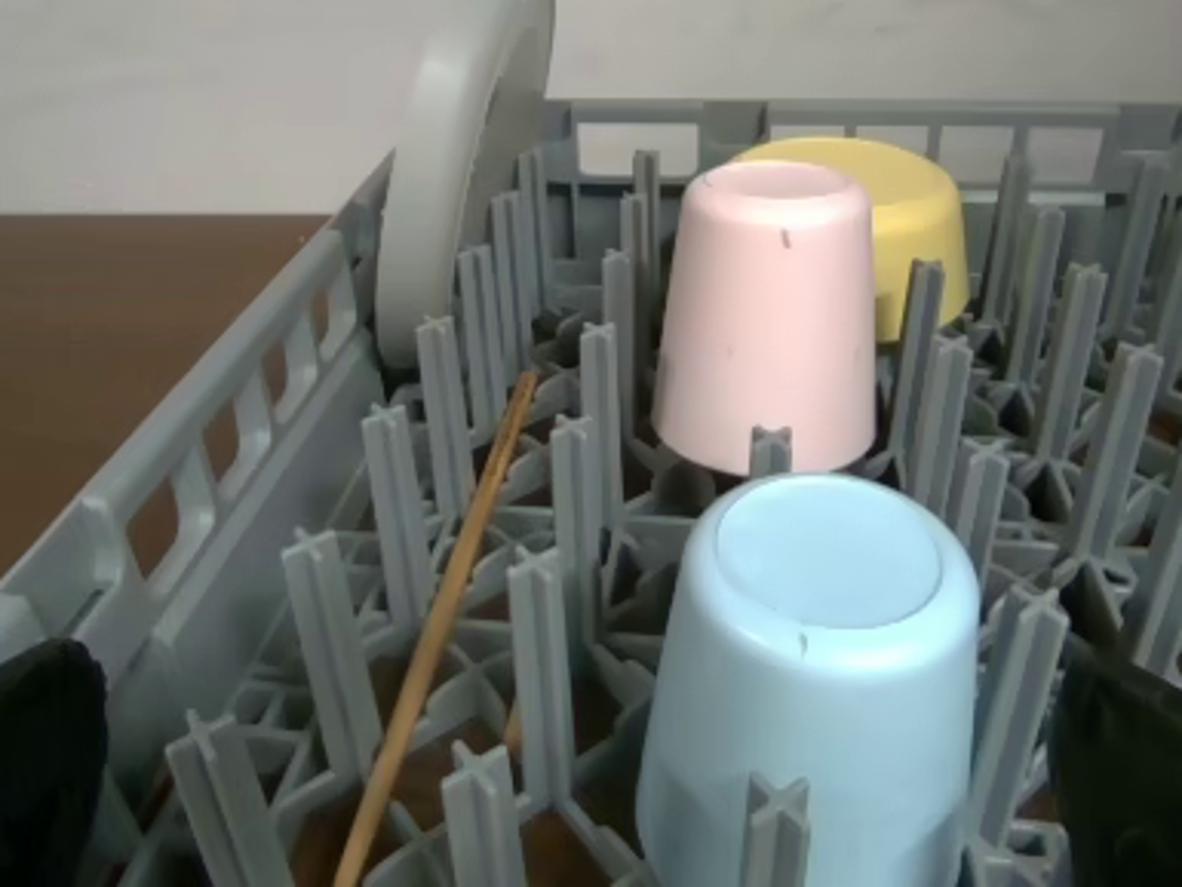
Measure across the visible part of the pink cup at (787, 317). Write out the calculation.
Actual span ≈ 6.4 cm
Edge pixels: (664, 317), (873, 317)
Apparent span = 873 − 664 = 209 px
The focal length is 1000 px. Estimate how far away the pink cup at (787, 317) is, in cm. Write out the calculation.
Depth = focal length × actual span / apparent span = 1000 × 6.4 / 209 = 30.6 cm
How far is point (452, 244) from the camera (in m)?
0.352
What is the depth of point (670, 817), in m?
0.209
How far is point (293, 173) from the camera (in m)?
0.643
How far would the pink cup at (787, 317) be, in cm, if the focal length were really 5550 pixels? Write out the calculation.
Depth = focal length × actual span / apparent span = 5550 × 6.4 / 209 = 170.0 cm
